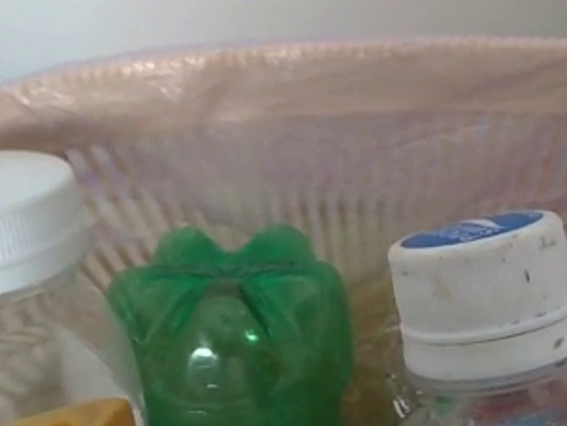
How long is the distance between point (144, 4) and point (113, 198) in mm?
273

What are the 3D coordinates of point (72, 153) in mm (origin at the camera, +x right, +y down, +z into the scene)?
(-53, -15, 192)

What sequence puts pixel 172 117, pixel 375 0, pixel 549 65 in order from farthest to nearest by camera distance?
pixel 375 0 > pixel 172 117 > pixel 549 65

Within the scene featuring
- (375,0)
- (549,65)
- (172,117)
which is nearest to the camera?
(549,65)

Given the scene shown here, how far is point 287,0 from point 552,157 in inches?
11.03

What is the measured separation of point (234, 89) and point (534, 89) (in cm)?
7.3

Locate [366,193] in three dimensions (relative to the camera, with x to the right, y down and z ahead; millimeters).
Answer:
(24, -6, 215)

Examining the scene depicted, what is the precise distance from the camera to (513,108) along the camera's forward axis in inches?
6.80

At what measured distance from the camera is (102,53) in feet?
1.63

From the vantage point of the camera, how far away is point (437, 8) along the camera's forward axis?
1.361ft

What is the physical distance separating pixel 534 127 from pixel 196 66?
0.08 meters

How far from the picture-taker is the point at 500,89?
0.557ft

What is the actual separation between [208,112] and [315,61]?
0.03m

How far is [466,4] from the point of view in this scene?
409 millimetres

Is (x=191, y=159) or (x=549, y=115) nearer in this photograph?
(x=549, y=115)

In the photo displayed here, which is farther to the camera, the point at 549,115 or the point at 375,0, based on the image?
the point at 375,0

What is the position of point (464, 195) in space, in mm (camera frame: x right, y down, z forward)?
(50, -5, 202)

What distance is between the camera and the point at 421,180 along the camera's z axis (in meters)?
0.20

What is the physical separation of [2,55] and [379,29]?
0.26 metres

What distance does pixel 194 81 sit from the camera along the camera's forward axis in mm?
183

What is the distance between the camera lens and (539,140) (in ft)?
0.58

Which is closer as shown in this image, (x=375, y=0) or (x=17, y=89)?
(x=17, y=89)

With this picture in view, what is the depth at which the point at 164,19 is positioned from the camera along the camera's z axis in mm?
458
